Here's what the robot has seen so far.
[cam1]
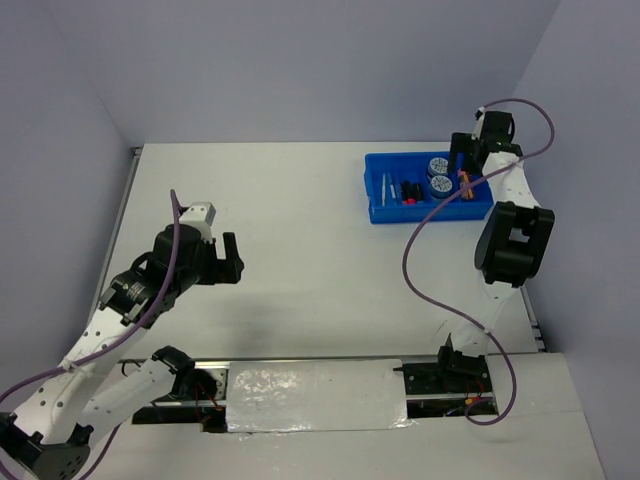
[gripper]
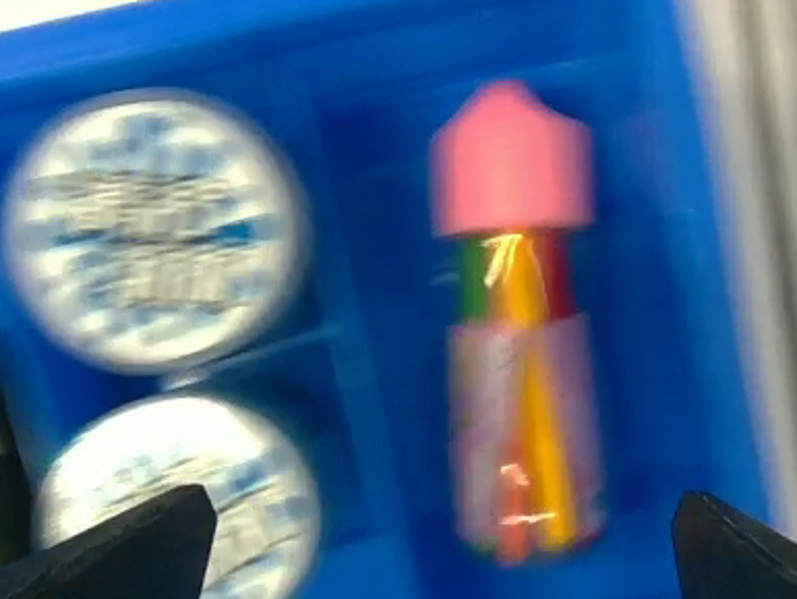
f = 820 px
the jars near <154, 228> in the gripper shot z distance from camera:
7 in.
